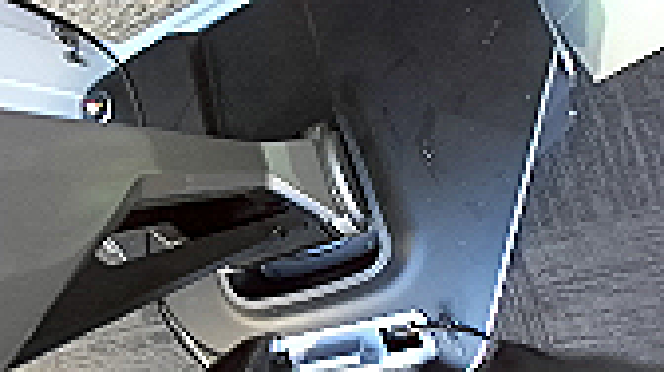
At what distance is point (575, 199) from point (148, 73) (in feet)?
2.393

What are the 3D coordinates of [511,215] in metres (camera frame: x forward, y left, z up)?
(0.345, -0.190, -0.027)

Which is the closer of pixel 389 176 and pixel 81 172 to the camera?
pixel 81 172

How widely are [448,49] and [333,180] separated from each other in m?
0.199

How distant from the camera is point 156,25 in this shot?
724 mm

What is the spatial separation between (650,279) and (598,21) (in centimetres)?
42.6

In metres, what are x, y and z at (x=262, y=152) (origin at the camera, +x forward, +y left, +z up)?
(0.248, 0.043, 0.026)

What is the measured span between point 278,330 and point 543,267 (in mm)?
488

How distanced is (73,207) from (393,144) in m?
0.325

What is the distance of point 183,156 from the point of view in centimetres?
17.2

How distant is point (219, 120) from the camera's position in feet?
1.642

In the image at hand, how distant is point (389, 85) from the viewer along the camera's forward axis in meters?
0.395

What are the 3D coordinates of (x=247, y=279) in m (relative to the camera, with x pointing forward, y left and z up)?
(0.446, 0.097, -0.116)

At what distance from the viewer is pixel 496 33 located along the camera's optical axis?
0.359 metres

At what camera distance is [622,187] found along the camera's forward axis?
1.865 ft

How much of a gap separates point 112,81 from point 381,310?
1.730 ft

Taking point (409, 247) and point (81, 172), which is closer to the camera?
point (81, 172)

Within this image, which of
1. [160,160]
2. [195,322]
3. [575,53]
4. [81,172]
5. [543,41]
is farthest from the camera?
[575,53]

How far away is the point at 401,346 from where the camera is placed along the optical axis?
37.5 cm

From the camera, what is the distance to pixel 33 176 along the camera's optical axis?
0.347 ft

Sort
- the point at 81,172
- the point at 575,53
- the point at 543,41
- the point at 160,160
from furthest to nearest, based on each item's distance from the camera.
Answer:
1. the point at 575,53
2. the point at 543,41
3. the point at 160,160
4. the point at 81,172

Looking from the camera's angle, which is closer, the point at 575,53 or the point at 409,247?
the point at 409,247

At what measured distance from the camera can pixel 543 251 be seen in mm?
611
